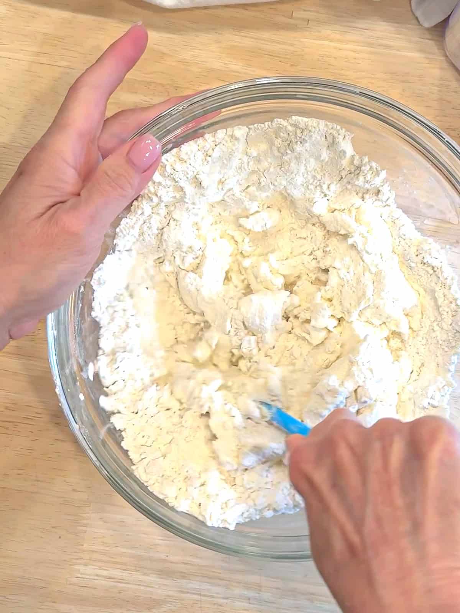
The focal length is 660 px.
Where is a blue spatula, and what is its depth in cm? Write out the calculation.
Pixel: (285, 420)
Opposite edges: (260, 403), (307, 433)
Apparent span = sqrt((307 - 260)^2 + (433 - 403)^2) = 56 px
Actual span: about 3.3 cm
Distance = focal length * actual span / apparent span = 660 * 3.3 / 56 = 38.9 cm
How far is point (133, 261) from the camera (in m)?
0.411
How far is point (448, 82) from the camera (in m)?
0.414
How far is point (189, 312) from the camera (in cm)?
41.9
